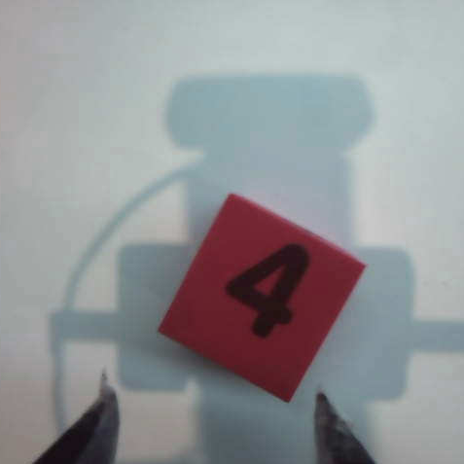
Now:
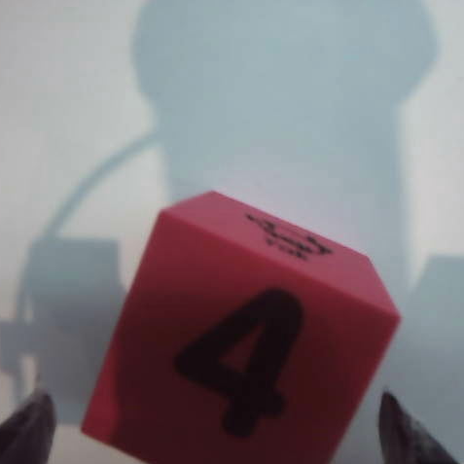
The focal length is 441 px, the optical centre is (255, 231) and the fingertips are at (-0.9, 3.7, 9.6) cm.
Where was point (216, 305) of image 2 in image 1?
[256, 252]
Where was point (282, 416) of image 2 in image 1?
[289, 324]
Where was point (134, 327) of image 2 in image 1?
[203, 264]
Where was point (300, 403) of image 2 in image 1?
[301, 316]
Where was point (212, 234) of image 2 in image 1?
[258, 210]
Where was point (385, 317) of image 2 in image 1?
[357, 265]
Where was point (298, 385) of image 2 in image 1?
[301, 305]
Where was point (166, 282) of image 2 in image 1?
[227, 237]
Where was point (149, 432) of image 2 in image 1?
[204, 333]
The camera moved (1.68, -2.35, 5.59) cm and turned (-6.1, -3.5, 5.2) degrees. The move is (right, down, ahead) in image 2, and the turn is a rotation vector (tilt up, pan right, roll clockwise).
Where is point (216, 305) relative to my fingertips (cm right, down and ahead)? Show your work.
In image 1: (256, 252)
Lens distortion: small
Without the rotation = (256, 252) rotated by (6.1, 3.5, -5.2) degrees = (283, 204)
Shift in y = 204 - 305 = -101 px
Pixels from centre = 204 - 231 = -27 px
Depth = (focal length × move down - pixels from centre × move ahead) / shift = (441 × (-2.35) - (-27) × 5.59) / (-101) = (-1036.35 - (-150.93)) / (-101) = -885.42 / (-101) = 8.8 cm
Right of the camera = (x - centre x) × depth / focal length = (216 - 255) × 8.8 / 441 = -0.8 cm
Down from the camera = (y - centre y) × depth / focal length = (305 - 231) × 8.8 / 441 = 1.5 cm
Offset = (right, down, depth) - fingertips = (-0.8, 1.5, 8.8) - (-0.9, 3.7, 9.6) = (0.1, -2.2, -0.8) cm
Between the fingers? no
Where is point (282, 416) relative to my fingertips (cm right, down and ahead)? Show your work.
In image 1: (289, 324)
Lens distortion: small
Without the rotation = (289, 324) rotated by (6.1, 3.5, -5.2) degrees = (322, 272)
Shift in y = 272 - 416 = -144 px
Pixels from centre = 272 - 231 = 41 px
Depth = (focal length × move down - pixels from centre × move ahead) / shift = (441 × (-2.35) - 41 × 5.59) / (-144) = (-1036.35 - 229.19) / (-144) = -1265.54 / (-144) = 8.8 cm
Right of the camera = (x - centre x) × depth / focal length = (282 - 255) × 8.8 / 441 = 0.5 cm
Down from the camera = (y - centre y) × depth / focal length = (416 - 231) × 8.8 / 441 = 3.7 cm
Offset = (right, down, depth) - fingertips = (0.5, 3.7, 8.8) - (-0.9, 3.7, 9.6) = (1.4, 0.0, -0.8) cm
Between the fingers? yes
